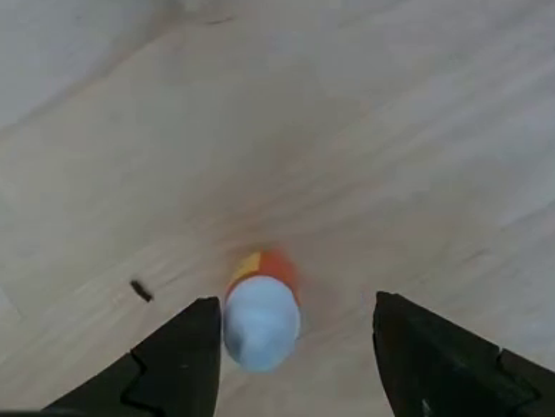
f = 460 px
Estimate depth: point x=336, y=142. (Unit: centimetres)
12.8
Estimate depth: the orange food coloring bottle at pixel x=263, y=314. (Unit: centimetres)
9.9
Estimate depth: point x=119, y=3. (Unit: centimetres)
12.2
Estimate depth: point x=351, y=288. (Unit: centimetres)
13.4
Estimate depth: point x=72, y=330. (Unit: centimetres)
13.7
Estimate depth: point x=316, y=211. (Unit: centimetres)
13.0
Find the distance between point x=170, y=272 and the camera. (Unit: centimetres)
13.4
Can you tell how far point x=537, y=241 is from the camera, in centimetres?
13.1
